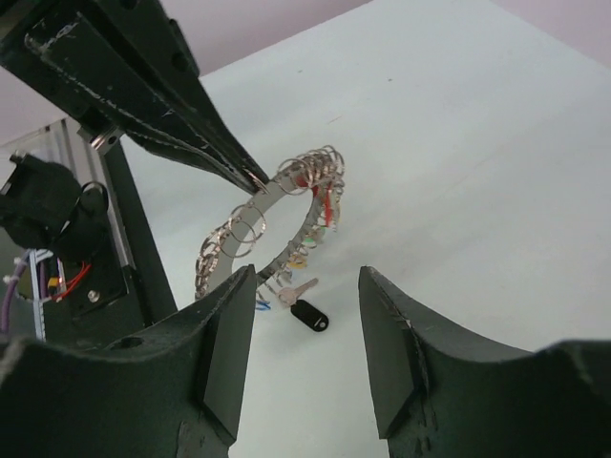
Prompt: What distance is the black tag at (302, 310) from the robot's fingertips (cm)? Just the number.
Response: 28.3

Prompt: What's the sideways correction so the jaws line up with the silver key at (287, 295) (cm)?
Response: left: 2.5

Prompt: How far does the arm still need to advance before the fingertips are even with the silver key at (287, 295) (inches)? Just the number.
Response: 5.4

